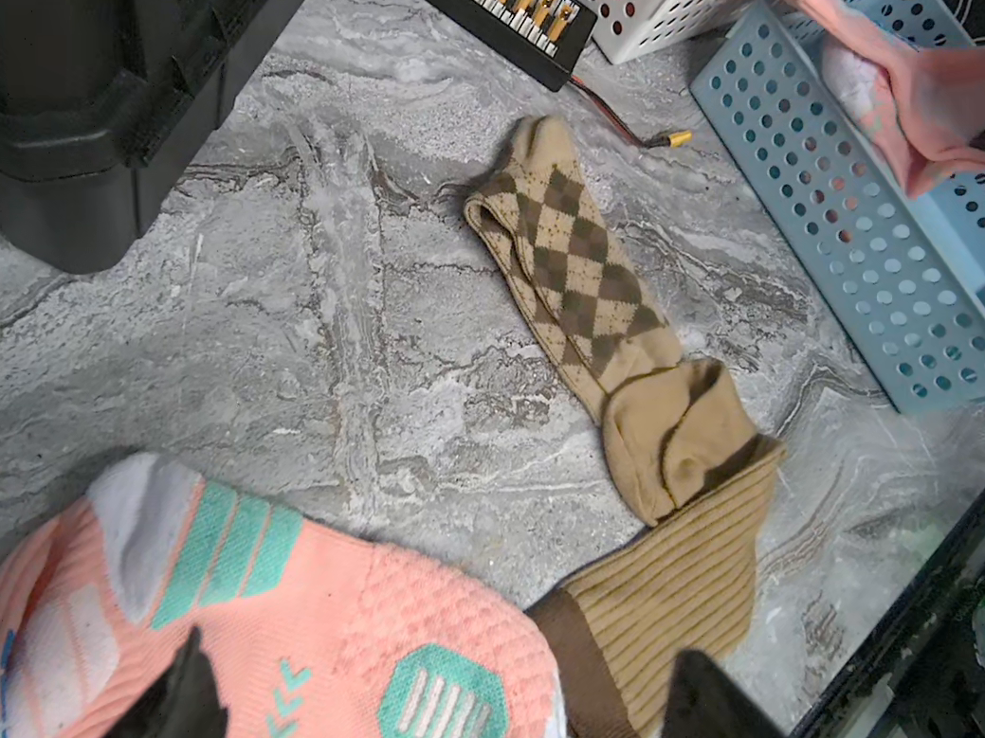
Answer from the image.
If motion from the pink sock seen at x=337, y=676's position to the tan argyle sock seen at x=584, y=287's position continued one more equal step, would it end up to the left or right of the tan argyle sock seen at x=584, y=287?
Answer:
right
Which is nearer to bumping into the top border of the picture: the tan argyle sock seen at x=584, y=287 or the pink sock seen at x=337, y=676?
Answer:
the tan argyle sock
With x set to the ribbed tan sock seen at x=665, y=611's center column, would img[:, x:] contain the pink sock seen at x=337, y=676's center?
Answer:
no
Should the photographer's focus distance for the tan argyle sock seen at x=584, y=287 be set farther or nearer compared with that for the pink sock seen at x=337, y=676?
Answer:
farther
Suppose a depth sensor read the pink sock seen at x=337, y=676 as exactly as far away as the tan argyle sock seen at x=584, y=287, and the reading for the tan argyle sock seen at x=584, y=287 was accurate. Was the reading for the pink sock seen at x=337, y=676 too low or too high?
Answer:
too high
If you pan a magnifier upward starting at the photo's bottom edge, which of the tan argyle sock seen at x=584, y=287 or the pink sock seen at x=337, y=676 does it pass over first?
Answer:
the pink sock
